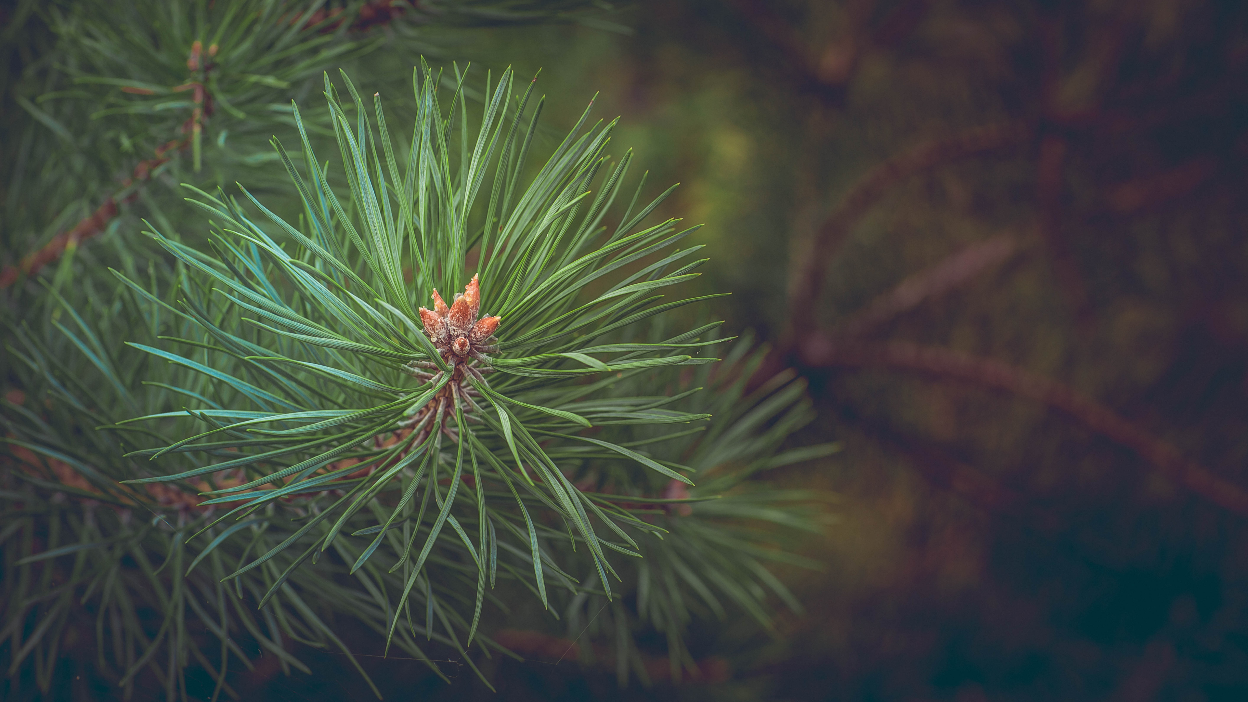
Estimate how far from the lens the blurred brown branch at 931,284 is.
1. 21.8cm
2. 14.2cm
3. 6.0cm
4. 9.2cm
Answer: 1.
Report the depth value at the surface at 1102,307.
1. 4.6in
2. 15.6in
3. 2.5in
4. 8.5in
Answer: 4.
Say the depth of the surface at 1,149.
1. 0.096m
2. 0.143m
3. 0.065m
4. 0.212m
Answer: 2.
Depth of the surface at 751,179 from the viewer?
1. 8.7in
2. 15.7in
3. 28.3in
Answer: 1.
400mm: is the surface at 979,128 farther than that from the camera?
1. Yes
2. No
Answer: 2.
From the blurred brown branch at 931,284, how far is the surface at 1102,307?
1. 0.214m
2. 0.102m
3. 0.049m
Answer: 3.
